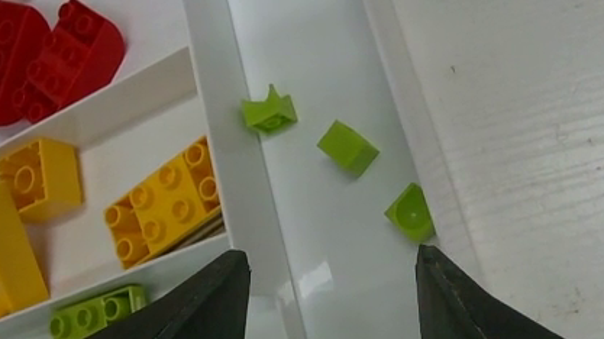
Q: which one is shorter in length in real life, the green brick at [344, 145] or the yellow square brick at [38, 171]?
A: green brick
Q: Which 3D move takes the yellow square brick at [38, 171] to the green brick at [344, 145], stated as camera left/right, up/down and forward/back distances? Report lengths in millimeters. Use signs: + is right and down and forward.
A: [+144, -8, -52]
